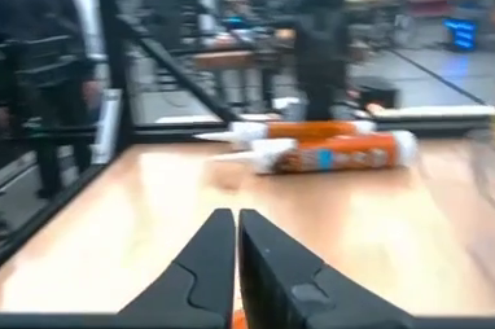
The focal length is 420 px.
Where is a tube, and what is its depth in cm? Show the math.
Pixel: (384, 149)
Edge pixels: (217, 160), (416, 148)
Size in pixels = √((416 − 217)² + (160 − 148)²) = 199 px
Real size ≈ 28.4 cm
Depth = focal length × real size ÷ size in pixels = 420 × 28.4 ÷ 199 = 59.9 cm
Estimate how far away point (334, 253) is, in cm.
41.4
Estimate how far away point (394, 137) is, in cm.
57.7
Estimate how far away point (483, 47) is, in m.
4.112
